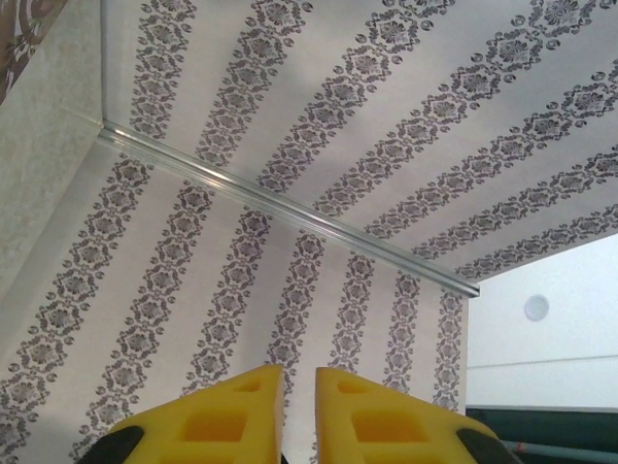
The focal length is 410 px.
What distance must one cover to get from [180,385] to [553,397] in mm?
1698

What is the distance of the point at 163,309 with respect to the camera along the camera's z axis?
733mm

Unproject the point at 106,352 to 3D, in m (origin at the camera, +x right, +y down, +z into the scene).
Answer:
(-0.343, 0.203, 0.669)

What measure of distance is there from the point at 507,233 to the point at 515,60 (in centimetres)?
42.5

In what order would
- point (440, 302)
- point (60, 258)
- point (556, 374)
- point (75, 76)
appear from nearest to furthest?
point (75, 76) → point (60, 258) → point (440, 302) → point (556, 374)

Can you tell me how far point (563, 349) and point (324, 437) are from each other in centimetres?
201.3

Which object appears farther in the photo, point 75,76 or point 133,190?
point 133,190

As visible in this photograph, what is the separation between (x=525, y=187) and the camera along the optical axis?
707mm

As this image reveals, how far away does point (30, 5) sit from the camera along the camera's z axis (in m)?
0.186

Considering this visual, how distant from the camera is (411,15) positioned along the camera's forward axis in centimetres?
48.6

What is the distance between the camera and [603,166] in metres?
0.629

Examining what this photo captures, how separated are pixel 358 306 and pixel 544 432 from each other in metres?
1.427

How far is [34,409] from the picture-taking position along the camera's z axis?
0.599m

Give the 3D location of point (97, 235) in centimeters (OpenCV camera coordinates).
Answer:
(-38.7, 0.7, 72.5)

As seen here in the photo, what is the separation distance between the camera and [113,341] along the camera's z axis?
680mm

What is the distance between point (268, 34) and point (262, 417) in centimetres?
56.6

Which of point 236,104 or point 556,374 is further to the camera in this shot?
point 556,374

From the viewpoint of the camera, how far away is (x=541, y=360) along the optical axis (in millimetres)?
1789

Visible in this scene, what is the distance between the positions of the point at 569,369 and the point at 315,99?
1695mm

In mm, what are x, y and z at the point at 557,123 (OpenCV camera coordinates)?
(348, -152, 576)

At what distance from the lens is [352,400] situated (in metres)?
0.073

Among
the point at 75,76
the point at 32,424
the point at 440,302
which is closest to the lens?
the point at 75,76

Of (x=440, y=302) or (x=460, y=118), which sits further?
(x=440, y=302)
